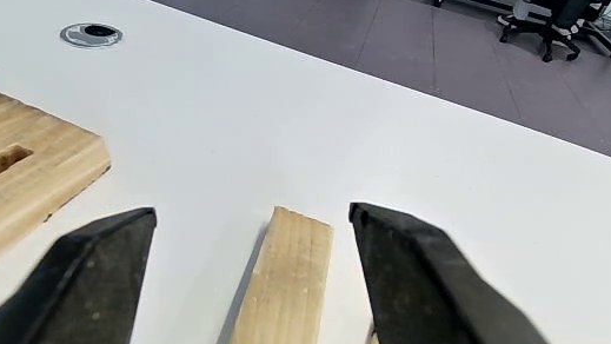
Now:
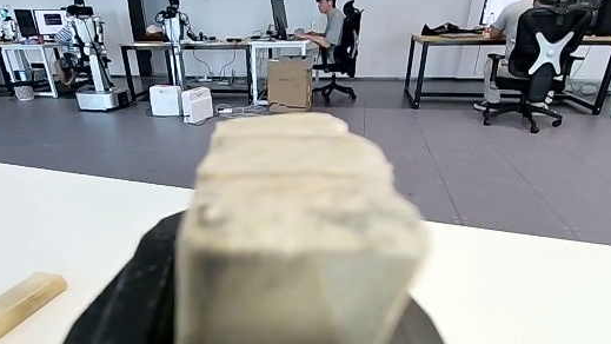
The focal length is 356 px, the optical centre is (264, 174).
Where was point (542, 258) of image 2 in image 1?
[485, 150]
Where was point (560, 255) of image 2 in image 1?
[510, 151]
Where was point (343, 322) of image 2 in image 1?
out of view
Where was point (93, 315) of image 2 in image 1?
on the gripper
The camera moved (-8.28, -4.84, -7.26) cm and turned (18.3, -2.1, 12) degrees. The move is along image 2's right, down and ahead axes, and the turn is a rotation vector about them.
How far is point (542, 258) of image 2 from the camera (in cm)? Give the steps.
In image 1: (485, 150)
Lens distortion: small
With the camera's turn undone = (485, 150) rotated by (-18.3, 2.1, -12) degrees = (507, 216)
Disparity in y = 216 - 258 = -42 px
Pixels from centre = 216 - 174 = 42 px
Depth = (focal length × move down - pixels from centre × move ahead) / disparity = (356 × (-4.84) - 42 × (-7.26)) / (-42) = (-1723.04 - (-304.92)) / (-42) = -1418.12 / (-42) = 33.8 cm
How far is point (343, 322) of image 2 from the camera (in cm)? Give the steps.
In image 1: out of view, so can't triangulate
Depth by eye ≈ 5.6 cm
